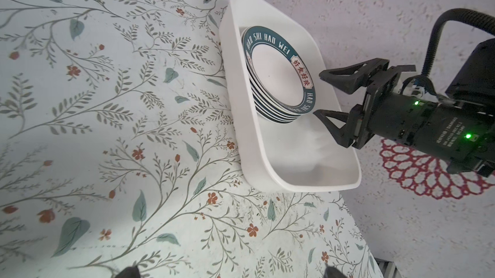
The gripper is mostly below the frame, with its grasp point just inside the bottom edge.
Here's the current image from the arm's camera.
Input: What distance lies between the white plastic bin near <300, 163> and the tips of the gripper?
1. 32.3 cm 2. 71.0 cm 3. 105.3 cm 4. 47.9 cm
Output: 1.
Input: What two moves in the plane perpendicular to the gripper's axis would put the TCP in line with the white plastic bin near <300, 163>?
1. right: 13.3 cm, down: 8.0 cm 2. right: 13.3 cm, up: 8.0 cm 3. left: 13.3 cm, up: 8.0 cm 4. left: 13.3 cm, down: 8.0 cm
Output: 1.
